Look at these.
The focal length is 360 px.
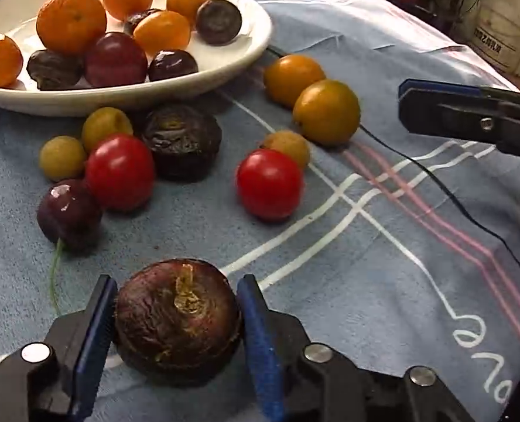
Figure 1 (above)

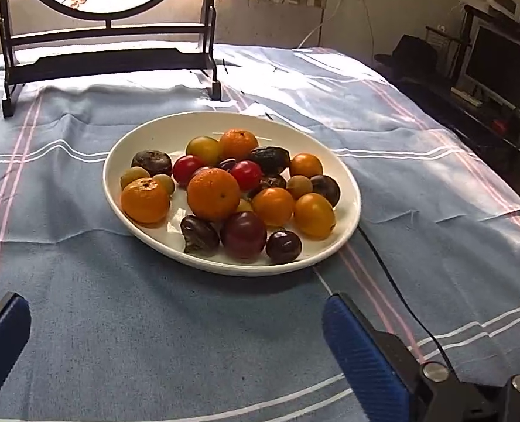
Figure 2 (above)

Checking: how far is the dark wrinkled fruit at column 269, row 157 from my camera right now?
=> Around 37.0 cm
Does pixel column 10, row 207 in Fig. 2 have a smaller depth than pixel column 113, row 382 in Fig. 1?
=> No
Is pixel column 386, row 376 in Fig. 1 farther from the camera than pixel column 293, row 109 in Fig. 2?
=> No
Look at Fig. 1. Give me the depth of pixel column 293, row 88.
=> Around 21.9 cm
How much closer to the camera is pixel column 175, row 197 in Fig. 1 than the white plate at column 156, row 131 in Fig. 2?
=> 23.3 cm
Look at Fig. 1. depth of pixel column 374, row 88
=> Around 27.7 cm
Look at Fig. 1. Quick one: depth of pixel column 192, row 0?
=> Around 25.9 cm
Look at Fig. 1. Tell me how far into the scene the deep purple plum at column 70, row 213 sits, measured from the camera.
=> Around 12.2 cm
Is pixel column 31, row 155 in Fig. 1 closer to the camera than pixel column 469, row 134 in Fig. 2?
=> Yes
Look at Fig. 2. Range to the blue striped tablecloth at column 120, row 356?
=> Around 21.7 cm
